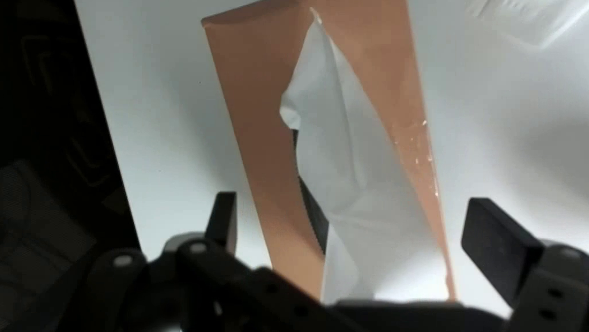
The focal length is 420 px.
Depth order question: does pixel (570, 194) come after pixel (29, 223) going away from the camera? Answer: no
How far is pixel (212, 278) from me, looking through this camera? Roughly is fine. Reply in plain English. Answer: I'd say 99 millimeters.
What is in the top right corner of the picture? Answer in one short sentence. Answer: It is part of a clear or whitish, shiny item that looks like plastic packaging.
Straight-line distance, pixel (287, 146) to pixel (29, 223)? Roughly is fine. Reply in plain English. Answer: About 454 millimeters apart.
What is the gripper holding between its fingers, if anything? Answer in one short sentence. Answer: The gripper's fingers are open and it doesn't appear to be holding anything.
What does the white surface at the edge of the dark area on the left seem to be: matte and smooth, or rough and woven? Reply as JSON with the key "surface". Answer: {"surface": "matte and smooth"}
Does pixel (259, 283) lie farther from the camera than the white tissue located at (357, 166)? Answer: no
